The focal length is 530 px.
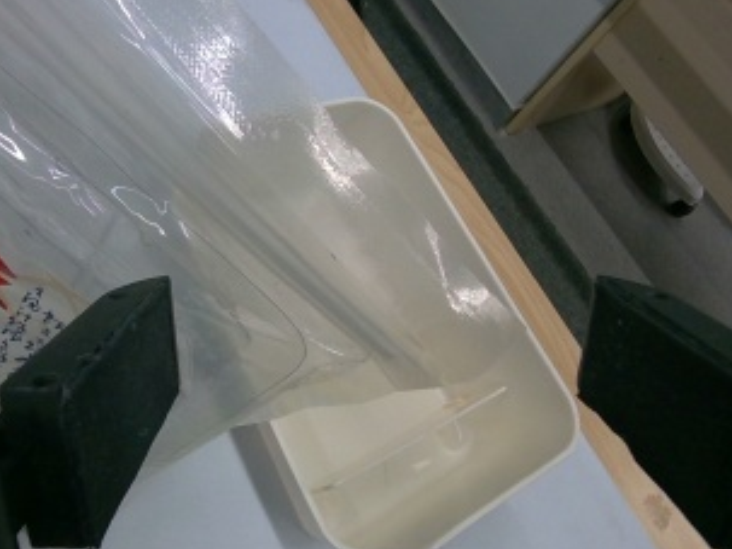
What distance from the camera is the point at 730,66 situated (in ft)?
3.61

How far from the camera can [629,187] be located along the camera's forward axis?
1643mm

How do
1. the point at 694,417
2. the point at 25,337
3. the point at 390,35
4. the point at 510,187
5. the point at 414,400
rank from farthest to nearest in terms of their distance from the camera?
the point at 390,35 → the point at 510,187 → the point at 414,400 → the point at 25,337 → the point at 694,417

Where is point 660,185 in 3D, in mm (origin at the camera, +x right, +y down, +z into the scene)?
(934, -285, 1716)

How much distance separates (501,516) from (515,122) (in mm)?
1341

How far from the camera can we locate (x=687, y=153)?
121.2cm

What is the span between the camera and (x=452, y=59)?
155.7 cm

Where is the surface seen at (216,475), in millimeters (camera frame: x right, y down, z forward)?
(-82, 109, 281)

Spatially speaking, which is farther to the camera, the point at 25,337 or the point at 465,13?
the point at 465,13

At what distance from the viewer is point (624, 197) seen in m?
1.61

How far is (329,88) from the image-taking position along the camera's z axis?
44.9 centimetres

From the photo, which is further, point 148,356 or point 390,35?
point 390,35

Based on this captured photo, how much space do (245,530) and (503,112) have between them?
4.731 ft

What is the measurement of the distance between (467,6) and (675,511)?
141.0 centimetres

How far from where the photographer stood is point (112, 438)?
6.9 centimetres

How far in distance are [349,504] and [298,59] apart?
1.162 feet

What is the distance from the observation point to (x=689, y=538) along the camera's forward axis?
416 mm

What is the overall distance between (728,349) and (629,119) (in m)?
1.97

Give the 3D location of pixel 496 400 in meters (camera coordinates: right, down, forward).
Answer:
(0.077, 0.075, 0.319)

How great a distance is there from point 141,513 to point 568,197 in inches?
57.59

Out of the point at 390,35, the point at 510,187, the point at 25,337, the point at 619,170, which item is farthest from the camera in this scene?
the point at 619,170

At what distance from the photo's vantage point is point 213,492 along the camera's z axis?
277 mm
